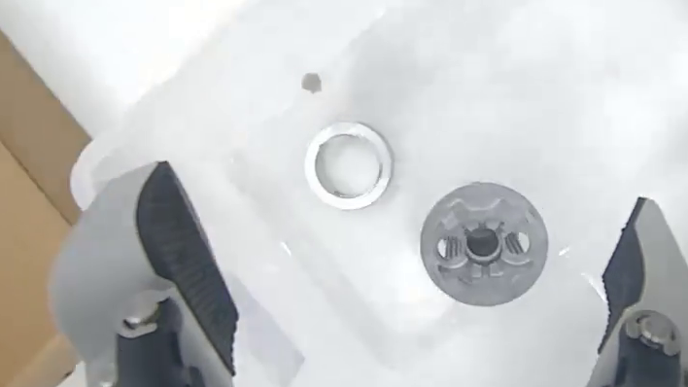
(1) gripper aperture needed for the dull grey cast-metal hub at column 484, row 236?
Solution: Around 55 millimeters, I'd say.
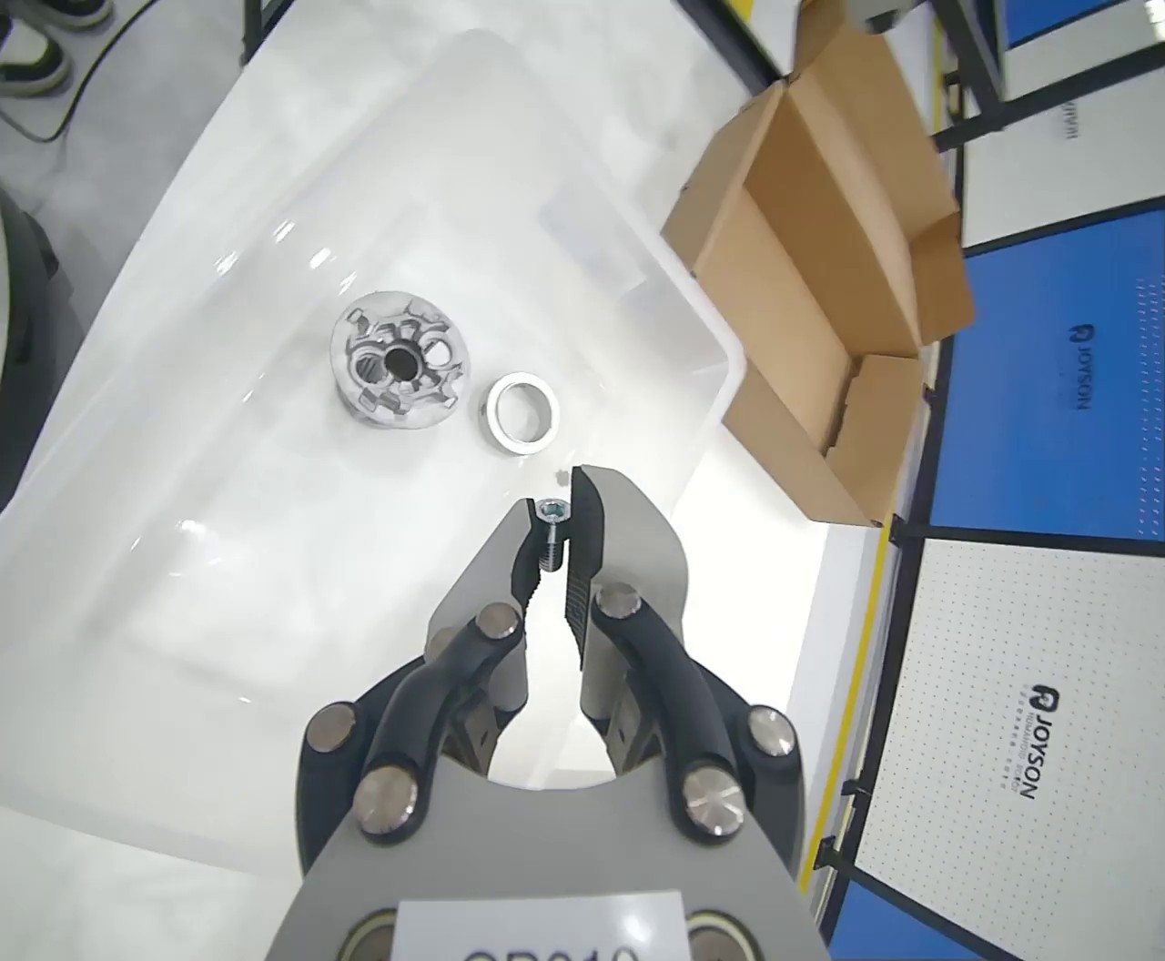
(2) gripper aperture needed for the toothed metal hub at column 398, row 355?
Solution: Around 53 millimeters, I'd say.
